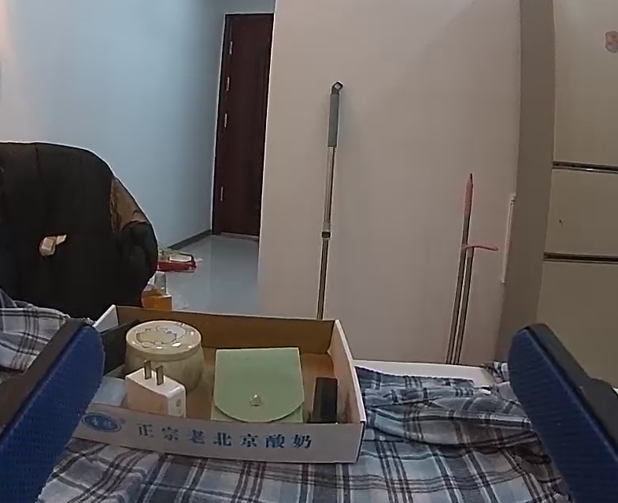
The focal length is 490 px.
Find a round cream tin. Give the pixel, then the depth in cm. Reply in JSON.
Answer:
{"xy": [163, 345], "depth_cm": 40.5}

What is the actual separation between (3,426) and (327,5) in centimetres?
186.0

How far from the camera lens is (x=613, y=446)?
0.218 feet

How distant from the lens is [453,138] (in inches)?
65.54

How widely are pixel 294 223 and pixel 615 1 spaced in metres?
1.353

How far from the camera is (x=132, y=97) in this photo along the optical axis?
9.907ft

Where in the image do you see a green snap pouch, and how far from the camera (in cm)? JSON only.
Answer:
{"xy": [259, 385], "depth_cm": 37.4}

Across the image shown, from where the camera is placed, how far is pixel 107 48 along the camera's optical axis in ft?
8.537

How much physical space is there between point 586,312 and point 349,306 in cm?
89.1

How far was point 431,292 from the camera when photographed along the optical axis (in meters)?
1.777

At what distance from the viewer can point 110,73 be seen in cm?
269.5

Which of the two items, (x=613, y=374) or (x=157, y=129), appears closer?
(x=613, y=374)

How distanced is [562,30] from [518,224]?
2.248 feet

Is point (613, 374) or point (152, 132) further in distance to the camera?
point (152, 132)

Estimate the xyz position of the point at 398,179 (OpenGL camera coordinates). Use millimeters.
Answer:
(328, 259, -1731)

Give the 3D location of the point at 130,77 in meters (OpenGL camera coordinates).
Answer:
(-1.207, 1.139, -2.941)

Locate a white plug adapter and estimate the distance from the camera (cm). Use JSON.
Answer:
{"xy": [155, 393], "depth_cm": 33.2}

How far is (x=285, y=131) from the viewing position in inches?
70.15

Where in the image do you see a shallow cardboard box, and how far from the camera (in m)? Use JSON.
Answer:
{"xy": [226, 436], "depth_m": 0.327}

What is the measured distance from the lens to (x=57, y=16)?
82.27 inches

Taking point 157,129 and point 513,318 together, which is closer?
point 513,318
